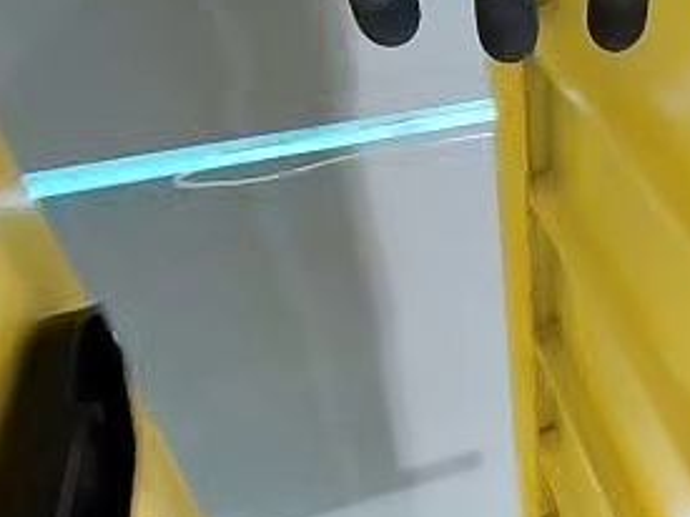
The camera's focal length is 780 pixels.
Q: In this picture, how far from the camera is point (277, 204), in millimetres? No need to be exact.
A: about 1033 millimeters
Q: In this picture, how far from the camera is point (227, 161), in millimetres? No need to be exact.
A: about 986 millimeters
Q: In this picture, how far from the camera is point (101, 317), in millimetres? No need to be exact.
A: about 599 millimeters
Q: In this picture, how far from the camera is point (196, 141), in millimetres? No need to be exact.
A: about 965 millimeters
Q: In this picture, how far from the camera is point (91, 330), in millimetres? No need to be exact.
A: about 586 millimeters
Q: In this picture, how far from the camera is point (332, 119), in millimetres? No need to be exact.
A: about 965 millimeters
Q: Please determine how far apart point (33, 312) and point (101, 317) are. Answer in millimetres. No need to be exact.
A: about 58 millimeters
